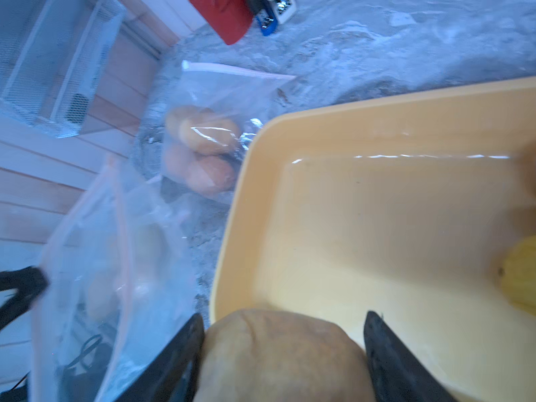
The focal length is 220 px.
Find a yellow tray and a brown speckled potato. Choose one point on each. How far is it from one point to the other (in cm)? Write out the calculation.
Yellow tray: pixel (387, 200), depth ≈ 24.2 cm
Brown speckled potato: pixel (273, 356), depth ≈ 7.3 cm
Offset in the image plane ≈ 12.2 cm
Depth offset = 24.2 − 7.3 = 16.9 cm
Distance = √(offset in the image plane² + depth offset²) = √(12.2² + 16.9²) = 20.8 cm
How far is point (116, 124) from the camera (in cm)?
67.5
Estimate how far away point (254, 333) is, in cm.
7.8
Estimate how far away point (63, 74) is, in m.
0.53
